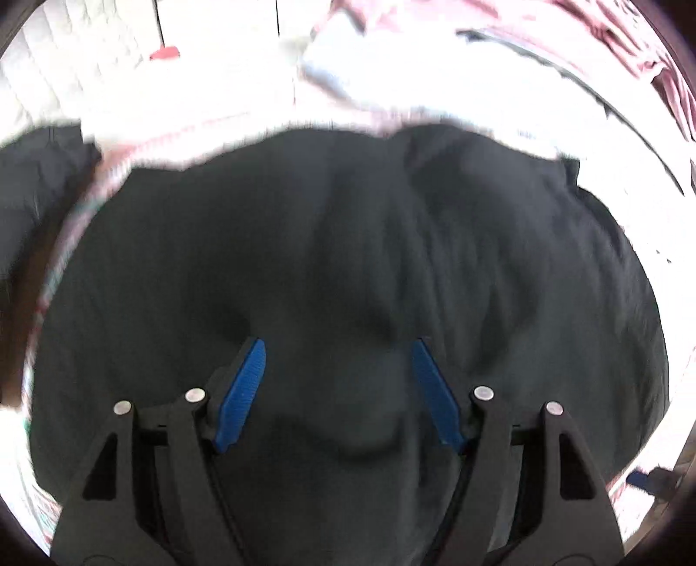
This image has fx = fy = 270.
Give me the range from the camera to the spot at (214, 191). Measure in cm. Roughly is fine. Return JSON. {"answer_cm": 18}
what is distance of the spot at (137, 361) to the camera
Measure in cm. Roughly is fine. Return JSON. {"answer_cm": 12}
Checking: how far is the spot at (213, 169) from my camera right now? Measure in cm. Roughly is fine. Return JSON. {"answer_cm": 19}
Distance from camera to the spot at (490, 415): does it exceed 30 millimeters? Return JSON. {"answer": true}
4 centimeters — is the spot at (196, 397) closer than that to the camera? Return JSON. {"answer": false}
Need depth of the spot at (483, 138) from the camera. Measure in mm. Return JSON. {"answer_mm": 209}
